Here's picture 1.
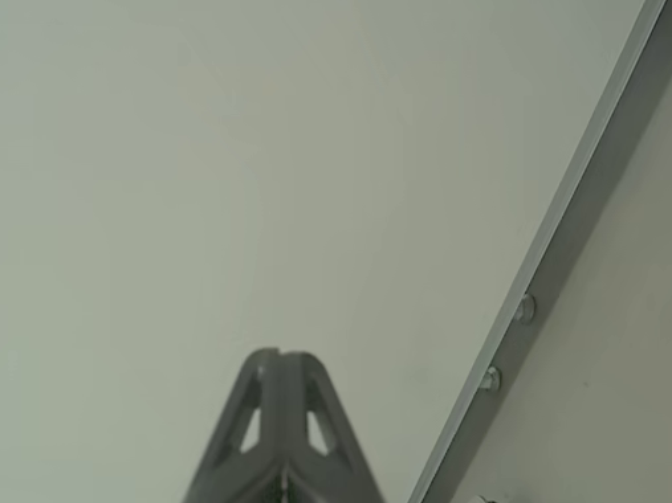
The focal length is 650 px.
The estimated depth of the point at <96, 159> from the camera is 58.8 cm.
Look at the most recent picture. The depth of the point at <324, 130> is 62.2 cm.
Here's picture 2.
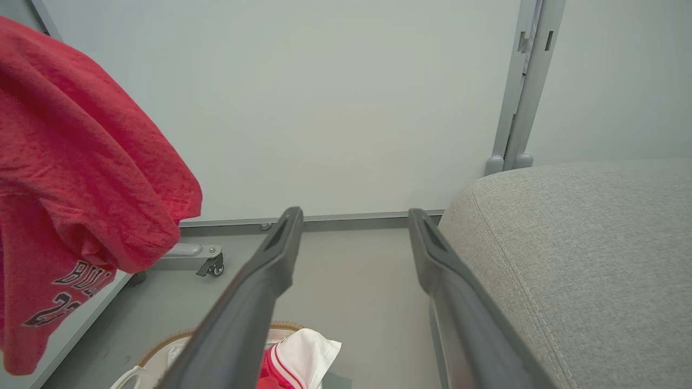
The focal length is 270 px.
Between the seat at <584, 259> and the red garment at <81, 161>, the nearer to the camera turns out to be the red garment.
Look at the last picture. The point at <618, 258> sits 22.1 cm from the camera.
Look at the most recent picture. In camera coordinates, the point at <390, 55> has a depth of 53.5 cm.
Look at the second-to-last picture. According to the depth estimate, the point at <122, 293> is 65.5 cm from the camera.
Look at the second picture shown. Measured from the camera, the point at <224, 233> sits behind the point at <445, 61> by 33.8 cm.
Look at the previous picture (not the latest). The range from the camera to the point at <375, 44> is 59.7 cm.
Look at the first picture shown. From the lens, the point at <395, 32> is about 59.5 cm away.
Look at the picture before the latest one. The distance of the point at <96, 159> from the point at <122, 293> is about 14.4 cm.
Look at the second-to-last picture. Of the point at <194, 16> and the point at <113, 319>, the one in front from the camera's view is the point at <194, 16>.
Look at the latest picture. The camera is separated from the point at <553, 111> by 57.1 cm.
